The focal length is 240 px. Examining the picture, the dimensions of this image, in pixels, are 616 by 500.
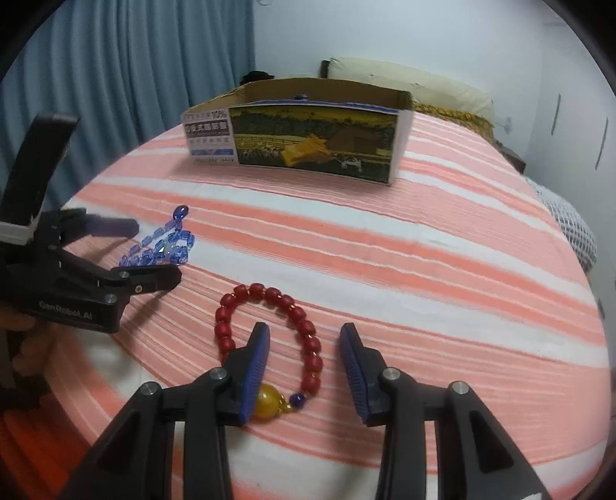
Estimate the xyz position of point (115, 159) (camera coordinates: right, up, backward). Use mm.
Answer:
(-1096, 620, -943)

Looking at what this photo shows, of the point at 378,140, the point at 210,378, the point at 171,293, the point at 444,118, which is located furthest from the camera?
the point at 444,118

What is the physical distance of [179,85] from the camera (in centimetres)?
114.6

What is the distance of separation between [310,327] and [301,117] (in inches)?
7.86

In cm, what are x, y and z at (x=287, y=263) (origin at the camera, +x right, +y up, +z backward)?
(-1.1, 0.2, -16.2)

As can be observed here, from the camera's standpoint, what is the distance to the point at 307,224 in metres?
0.189

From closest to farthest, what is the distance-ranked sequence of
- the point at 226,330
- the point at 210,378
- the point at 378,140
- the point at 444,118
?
the point at 210,378 → the point at 226,330 → the point at 378,140 → the point at 444,118

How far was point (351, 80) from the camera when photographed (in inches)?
65.09

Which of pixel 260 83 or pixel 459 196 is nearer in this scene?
pixel 459 196

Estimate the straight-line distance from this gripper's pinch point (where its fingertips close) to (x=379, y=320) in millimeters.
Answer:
43

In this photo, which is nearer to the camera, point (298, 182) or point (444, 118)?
point (298, 182)

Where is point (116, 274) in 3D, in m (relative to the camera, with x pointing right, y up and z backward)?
(-0.105, -0.005, -0.103)

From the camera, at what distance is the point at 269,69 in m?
1.918

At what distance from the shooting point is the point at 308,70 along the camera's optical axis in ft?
6.035

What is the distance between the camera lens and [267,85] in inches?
13.28

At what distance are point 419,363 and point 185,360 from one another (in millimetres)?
129

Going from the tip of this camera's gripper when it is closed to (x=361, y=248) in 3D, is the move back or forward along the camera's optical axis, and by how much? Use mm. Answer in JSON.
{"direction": "forward", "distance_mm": 41}

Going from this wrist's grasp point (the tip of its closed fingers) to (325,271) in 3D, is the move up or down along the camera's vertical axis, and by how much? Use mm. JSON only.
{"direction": "up", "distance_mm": 33}

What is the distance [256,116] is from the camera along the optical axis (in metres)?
0.216

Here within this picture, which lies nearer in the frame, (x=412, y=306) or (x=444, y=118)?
(x=412, y=306)

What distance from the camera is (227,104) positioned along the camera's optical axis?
325 mm

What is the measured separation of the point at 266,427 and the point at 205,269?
0.113 metres

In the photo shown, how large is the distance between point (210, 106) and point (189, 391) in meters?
0.389

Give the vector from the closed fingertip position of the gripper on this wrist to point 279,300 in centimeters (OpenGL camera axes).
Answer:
(-1.5, 1.6, -0.8)

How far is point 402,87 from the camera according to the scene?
5.048 feet

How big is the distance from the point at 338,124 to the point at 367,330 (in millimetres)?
189

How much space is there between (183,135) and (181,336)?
478mm
